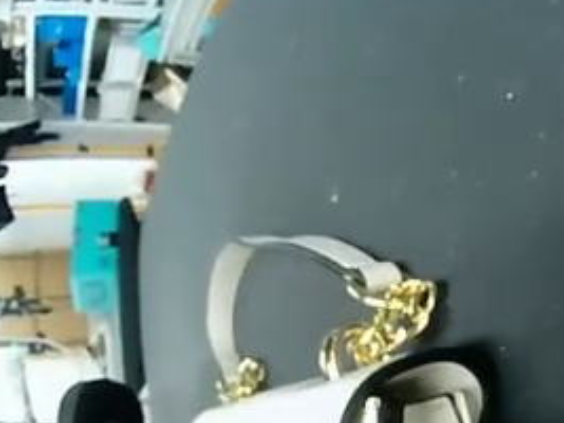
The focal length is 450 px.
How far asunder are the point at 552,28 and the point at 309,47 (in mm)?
151

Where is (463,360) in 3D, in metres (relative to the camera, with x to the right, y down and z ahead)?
(0.051, 0.041, 0.114)

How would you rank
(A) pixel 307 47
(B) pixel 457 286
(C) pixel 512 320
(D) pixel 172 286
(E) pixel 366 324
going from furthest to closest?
(D) pixel 172 286 > (A) pixel 307 47 > (E) pixel 366 324 > (B) pixel 457 286 > (C) pixel 512 320

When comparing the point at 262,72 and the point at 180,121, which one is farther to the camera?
the point at 180,121

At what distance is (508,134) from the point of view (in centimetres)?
11.2

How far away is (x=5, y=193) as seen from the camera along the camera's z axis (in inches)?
109.53

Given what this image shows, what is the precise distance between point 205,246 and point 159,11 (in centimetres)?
276.1

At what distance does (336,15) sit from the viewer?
0.692 feet

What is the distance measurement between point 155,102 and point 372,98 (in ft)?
12.687

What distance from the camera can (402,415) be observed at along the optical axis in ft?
0.339

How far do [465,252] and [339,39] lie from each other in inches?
5.16

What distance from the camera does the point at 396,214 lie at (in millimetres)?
153

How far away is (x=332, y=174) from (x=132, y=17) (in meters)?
3.057

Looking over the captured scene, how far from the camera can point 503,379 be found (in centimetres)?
10.0

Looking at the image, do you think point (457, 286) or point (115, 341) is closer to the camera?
point (457, 286)

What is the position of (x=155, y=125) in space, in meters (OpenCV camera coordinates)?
(-1.061, -0.755, 3.651)

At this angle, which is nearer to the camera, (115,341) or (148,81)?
(115,341)

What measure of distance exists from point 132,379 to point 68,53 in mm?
2592

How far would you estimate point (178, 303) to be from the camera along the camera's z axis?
1.573 ft

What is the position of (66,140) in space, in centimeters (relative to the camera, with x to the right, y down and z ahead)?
(-172.1, -65.7, 331.3)

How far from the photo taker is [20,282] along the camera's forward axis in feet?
9.831

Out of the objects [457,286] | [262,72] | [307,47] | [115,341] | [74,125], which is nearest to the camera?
[457,286]

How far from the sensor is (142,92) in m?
3.624
